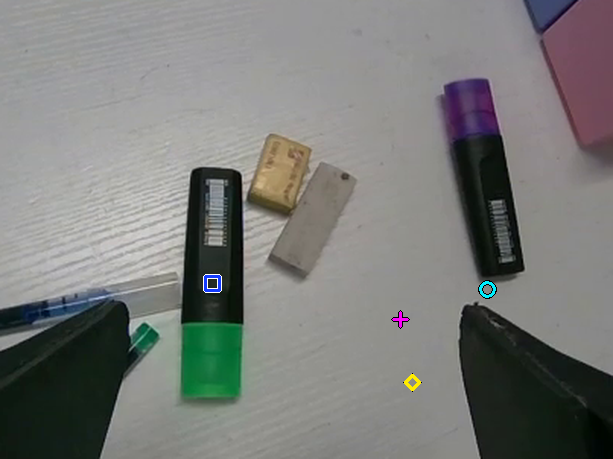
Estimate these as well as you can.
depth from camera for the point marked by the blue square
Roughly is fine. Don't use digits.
twenty-six centimetres
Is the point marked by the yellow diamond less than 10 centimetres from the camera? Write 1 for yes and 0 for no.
0
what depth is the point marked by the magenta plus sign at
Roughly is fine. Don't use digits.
twenty-nine centimetres
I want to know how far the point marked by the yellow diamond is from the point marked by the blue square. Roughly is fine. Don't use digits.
eleven centimetres
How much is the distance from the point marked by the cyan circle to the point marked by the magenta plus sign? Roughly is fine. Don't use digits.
five centimetres
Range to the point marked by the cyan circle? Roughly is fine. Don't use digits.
thirty-one centimetres
